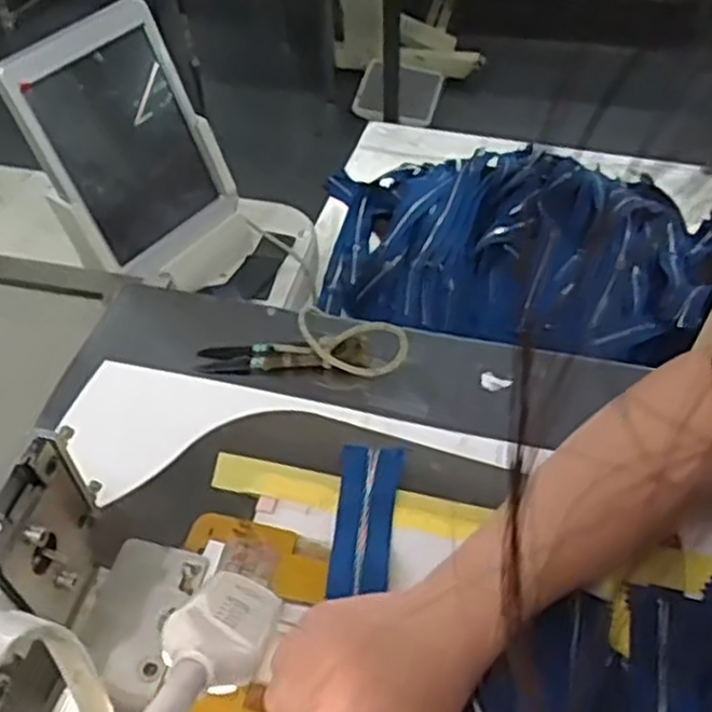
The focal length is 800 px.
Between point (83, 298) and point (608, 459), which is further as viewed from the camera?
point (83, 298)

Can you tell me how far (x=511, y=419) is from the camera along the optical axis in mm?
509

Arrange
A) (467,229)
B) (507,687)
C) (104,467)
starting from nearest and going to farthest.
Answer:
(507,687), (104,467), (467,229)

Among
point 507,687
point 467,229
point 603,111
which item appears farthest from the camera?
point 603,111

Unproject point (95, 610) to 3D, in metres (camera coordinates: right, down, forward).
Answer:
(-0.137, 0.134, 0.421)

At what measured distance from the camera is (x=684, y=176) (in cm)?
110.6

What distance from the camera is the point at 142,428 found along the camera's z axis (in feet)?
1.700

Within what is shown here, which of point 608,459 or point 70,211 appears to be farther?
point 70,211

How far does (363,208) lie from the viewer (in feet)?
3.418

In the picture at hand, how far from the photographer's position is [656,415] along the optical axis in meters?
0.435

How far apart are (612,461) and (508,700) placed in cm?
13.3

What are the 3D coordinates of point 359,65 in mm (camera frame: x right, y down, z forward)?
(12, -909, 2481)

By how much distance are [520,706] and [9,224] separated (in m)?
0.715

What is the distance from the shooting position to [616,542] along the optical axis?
0.424 metres

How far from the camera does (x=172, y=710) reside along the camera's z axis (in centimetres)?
17.0

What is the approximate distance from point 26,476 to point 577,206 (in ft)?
2.227

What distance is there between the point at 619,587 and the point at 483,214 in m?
0.547

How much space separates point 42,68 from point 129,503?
1.195 feet

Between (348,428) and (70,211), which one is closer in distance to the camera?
(348,428)

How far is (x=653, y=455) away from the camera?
16.78 inches

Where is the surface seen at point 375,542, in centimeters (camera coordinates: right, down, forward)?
(1.1, 10.6, 45.4)

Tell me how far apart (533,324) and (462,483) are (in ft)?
1.350

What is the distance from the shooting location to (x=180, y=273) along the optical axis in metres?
0.748
